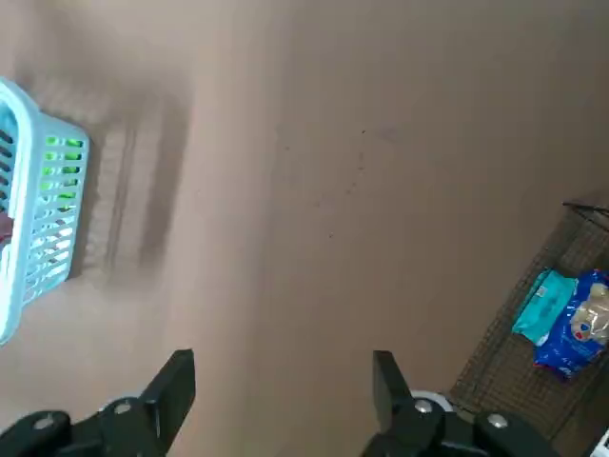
depth excess of the spot at [212, 191] over the spot at [158, 392] (m): 0.47
range to the spot at [73, 181] (m): 0.54
the basket at [43, 142] z-depth (m): 0.40
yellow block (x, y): not in view
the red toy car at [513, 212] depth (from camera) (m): can't see any red toy car
